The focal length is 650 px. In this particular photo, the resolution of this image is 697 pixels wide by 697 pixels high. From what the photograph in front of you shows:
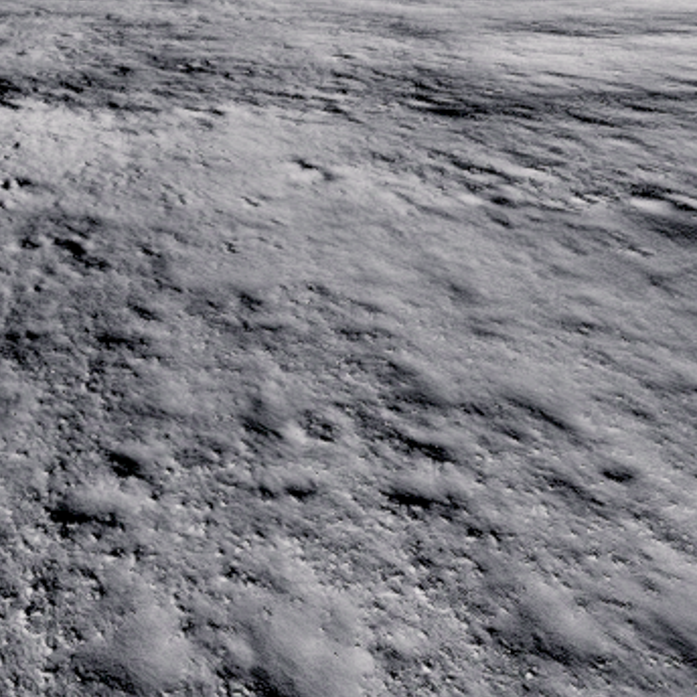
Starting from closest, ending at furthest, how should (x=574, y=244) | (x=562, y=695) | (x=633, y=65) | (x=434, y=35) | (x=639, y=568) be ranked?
1. (x=562, y=695)
2. (x=639, y=568)
3. (x=574, y=244)
4. (x=633, y=65)
5. (x=434, y=35)

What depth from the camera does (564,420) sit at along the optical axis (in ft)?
32.1

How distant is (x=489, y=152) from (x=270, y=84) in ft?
43.6

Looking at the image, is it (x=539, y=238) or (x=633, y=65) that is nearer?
(x=539, y=238)

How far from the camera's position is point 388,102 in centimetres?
2798

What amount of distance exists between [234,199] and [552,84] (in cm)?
2143

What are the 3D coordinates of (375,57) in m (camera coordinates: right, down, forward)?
(1.24, -16.09, 37.74)

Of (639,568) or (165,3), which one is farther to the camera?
(165,3)

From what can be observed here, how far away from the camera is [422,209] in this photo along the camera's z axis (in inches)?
671

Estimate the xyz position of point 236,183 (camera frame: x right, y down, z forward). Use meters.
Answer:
(-3.23, -4.57, 18.14)

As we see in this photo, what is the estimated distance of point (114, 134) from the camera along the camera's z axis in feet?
72.1

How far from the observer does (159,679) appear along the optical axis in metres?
5.69

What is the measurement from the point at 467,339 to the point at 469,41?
36.6 meters

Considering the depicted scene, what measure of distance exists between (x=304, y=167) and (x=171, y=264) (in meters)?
7.66

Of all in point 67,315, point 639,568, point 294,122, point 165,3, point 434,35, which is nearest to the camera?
point 639,568

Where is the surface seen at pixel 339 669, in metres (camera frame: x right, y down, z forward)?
(-0.11, 3.05, 6.01)

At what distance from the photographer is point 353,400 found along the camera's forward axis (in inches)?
384

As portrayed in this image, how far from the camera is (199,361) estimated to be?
1032 centimetres

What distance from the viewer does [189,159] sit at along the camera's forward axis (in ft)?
65.4

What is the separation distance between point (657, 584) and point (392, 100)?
24.7 metres

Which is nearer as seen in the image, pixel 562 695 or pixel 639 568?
pixel 562 695

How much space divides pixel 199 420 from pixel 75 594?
10.4 ft

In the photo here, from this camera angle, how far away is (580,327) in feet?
40.1
